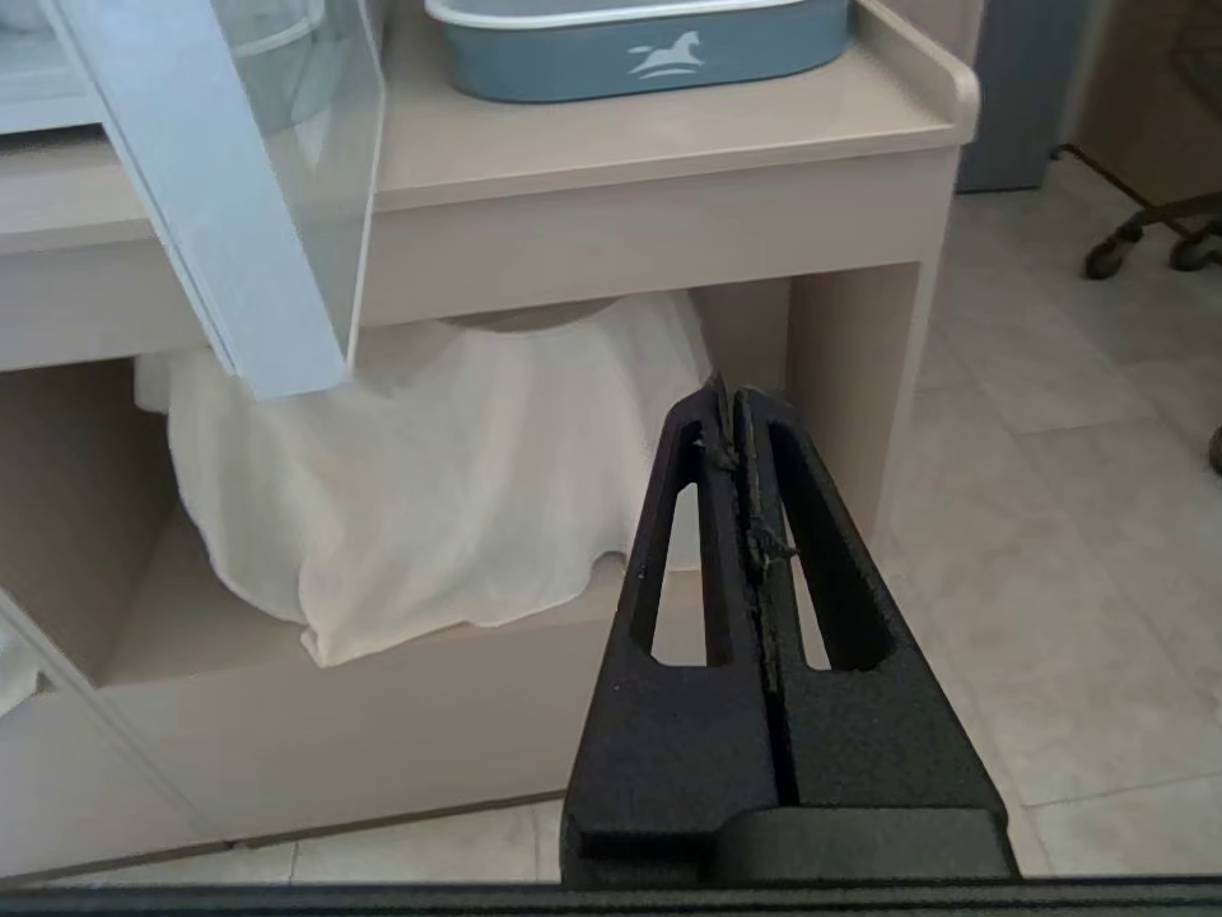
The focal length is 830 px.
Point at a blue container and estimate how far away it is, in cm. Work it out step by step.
Pixel: (536, 49)
Opposite edges: (449, 50), (842, 50)
Span in pixels = 842 − 449 = 393 px
Real span ≈ 30.4 cm
Depth = focal length × real span / span in pixels = 830 × 30.4 / 393 = 64.2 cm
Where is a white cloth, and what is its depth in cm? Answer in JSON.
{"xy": [411, 501], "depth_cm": 80.9}
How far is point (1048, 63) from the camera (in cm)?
211.1
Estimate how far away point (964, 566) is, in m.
1.373
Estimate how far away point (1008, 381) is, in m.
1.687
